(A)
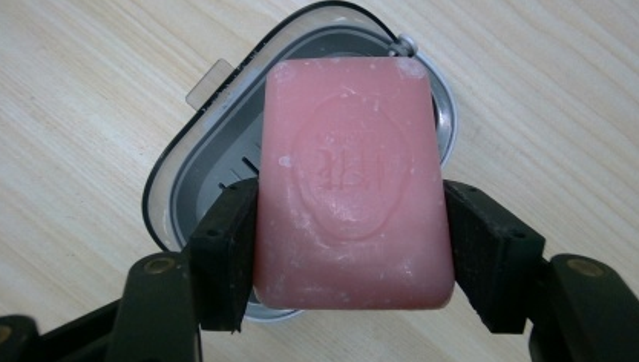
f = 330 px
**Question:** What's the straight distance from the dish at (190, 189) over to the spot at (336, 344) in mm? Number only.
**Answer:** 115

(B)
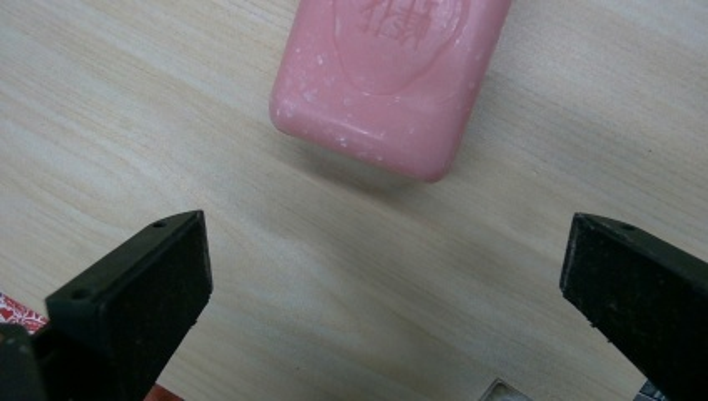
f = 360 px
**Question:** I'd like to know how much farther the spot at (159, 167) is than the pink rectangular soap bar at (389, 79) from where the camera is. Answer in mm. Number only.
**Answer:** 40

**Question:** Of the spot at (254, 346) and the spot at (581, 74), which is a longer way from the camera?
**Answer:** spot at (254, 346)

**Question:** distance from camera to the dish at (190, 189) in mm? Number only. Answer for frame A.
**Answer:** 152

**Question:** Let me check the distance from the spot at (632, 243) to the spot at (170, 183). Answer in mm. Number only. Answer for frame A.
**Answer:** 240

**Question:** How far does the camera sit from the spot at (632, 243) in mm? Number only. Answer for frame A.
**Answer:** 179

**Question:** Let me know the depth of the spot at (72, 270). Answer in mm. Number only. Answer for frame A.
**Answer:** 186

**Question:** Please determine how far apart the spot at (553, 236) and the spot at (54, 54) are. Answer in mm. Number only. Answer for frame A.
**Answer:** 292

